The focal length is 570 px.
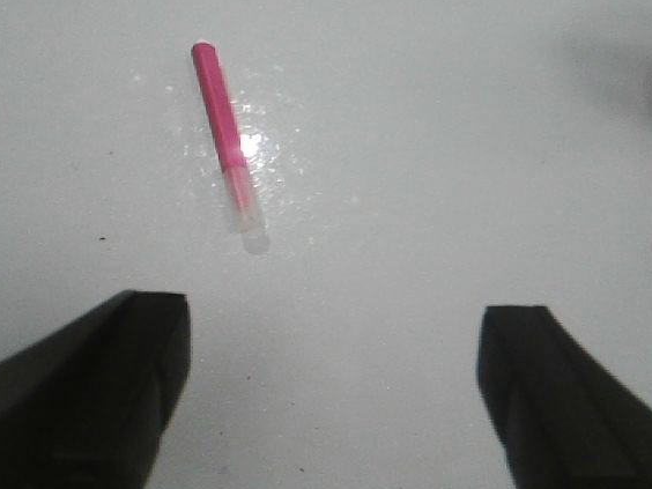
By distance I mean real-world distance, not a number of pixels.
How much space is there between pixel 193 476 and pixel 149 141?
0.192 m

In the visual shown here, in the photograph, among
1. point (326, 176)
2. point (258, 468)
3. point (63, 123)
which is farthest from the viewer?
point (63, 123)

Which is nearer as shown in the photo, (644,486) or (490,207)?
(644,486)

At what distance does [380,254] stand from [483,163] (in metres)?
0.083

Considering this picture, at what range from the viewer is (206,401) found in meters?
0.298

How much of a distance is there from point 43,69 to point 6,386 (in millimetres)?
349

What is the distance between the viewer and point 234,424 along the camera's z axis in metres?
0.294

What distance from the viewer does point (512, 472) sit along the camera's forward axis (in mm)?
94

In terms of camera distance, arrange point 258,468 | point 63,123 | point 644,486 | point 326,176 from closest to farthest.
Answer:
point 644,486, point 258,468, point 326,176, point 63,123

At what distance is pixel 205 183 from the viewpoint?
1.109 ft

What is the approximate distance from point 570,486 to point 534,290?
9.67 inches

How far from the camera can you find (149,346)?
0.096 meters

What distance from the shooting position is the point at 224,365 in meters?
0.303

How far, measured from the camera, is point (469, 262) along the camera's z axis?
1.024 feet

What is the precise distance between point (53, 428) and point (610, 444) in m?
0.073

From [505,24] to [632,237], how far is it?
157 millimetres

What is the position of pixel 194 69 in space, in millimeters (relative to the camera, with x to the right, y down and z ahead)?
(-85, -113, 365)

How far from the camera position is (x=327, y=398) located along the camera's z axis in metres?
0.295

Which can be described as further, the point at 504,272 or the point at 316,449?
the point at 504,272

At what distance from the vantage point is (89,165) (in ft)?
1.137

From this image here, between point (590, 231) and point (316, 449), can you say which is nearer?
point (316, 449)

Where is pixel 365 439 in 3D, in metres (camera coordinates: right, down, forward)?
(0.020, 0.096, 0.288)

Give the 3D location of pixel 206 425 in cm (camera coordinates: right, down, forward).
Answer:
(-6.0, 9.1, 29.5)
